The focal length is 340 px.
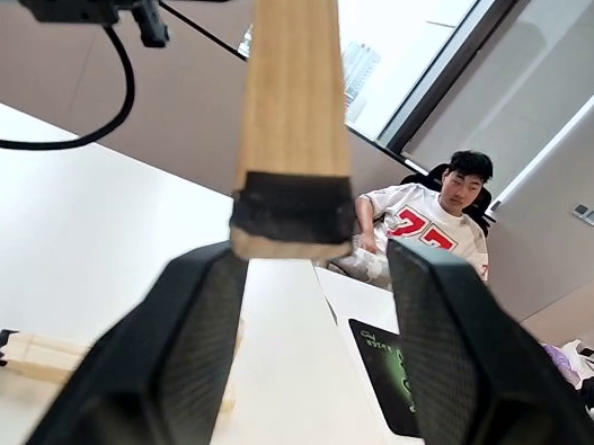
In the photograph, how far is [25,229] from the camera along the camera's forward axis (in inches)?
17.90

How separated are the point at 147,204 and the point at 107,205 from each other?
7.4 centimetres

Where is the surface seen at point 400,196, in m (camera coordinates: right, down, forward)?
(0.507, -0.126, 1.654)

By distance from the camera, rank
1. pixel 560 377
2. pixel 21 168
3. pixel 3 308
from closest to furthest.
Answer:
pixel 560 377 < pixel 3 308 < pixel 21 168

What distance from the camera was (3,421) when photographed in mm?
283

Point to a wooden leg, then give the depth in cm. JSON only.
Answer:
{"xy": [293, 73], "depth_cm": 8.6}

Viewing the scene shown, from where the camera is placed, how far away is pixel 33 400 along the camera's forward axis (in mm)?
306

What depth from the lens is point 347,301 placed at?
78.2 centimetres

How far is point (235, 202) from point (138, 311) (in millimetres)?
28

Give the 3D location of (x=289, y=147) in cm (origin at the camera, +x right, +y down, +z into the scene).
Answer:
(-0.2, -1.7, 7.9)

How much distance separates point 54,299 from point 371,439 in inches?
17.98

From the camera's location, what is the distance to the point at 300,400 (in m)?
0.47

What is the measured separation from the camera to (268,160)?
7.7cm

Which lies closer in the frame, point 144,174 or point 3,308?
point 3,308

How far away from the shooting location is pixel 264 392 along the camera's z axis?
0.45 meters

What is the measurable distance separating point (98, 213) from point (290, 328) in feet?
1.19

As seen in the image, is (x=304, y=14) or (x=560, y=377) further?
(x=304, y=14)

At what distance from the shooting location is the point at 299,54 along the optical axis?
0.09 metres
